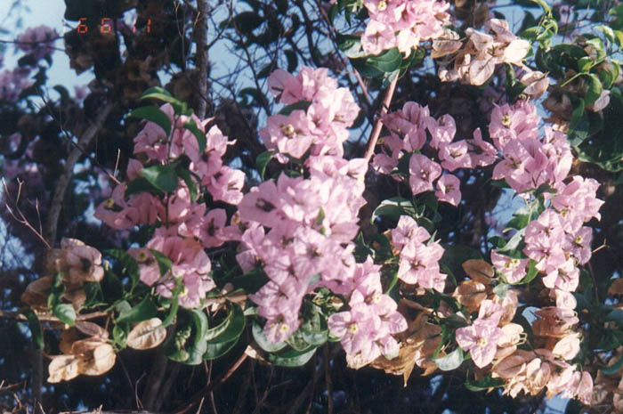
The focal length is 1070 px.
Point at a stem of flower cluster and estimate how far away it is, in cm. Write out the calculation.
Location: (380, 119)
Endpoints: (367, 159), (396, 76)
Span in pixels = √((396 − 367)² + (159 − 76)²) = 88 px
Real span ≈ 10.8 cm
Distance = focal length × real span / span in pixels = 1070 × 10.8 / 88 = 131.3 cm
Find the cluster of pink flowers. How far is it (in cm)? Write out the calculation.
Location: (315, 223)
Endpoints: (294, 77), (350, 354)
Span in pixels = √((350 − 294)² + (354 − 77)²) = 283 px
Real span ≈ 27.5 cm
Distance = focal length × real span / span in pixels = 1070 × 27.5 / 283 = 104.0 cm
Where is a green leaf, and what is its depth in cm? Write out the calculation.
Location: (378, 63)
Endpoints: (356, 69), (401, 58)
Span in pixels = √((401 − 356)² + (69 − 58)²) = 46 px
Real span ≈ 5.4 cm
Distance = focal length × real span / span in pixels = 1070 × 5.4 / 46 = 125.6 cm
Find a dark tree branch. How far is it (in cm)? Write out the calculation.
Location: (70, 172)
Endpoints: (44, 234), (108, 102)
Span in pixels = √((108 − 44)² + (234 − 102)²) = 147 px
Real span ≈ 20.4 cm
Distance = focal length × real span / span in pixels = 1070 × 20.4 / 147 = 148.5 cm
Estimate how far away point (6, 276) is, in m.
1.55
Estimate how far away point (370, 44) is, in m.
1.20
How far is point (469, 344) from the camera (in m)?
1.17
